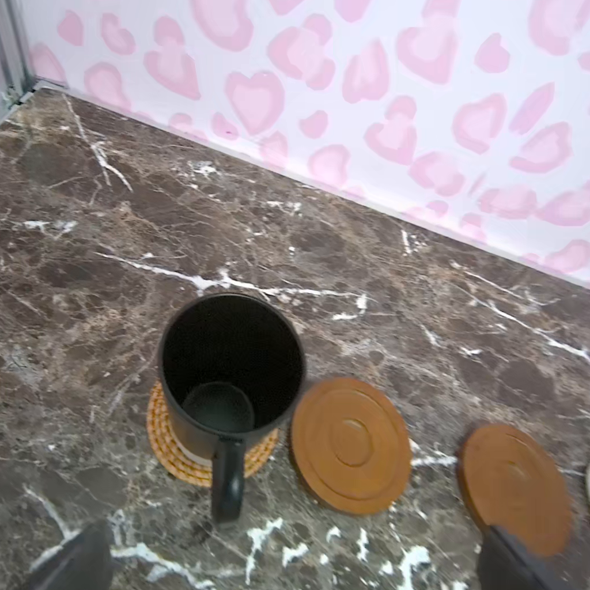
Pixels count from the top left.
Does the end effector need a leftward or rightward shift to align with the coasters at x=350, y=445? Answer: Right.
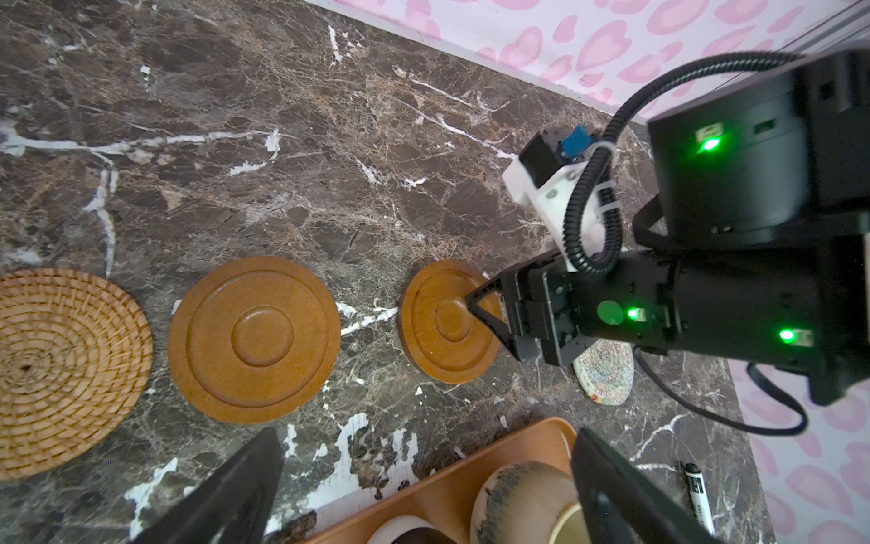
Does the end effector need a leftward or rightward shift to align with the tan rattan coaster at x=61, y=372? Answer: Left.
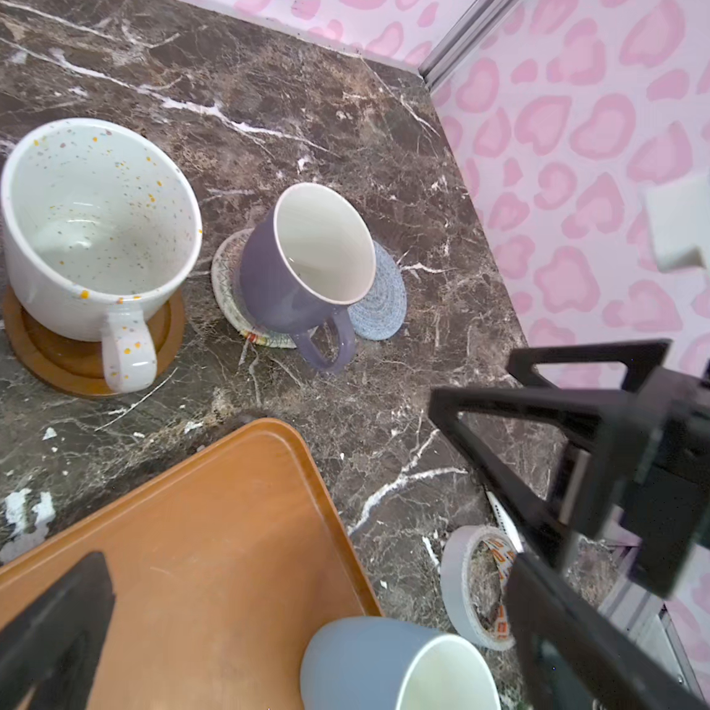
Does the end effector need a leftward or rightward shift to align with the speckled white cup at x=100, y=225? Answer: Left.
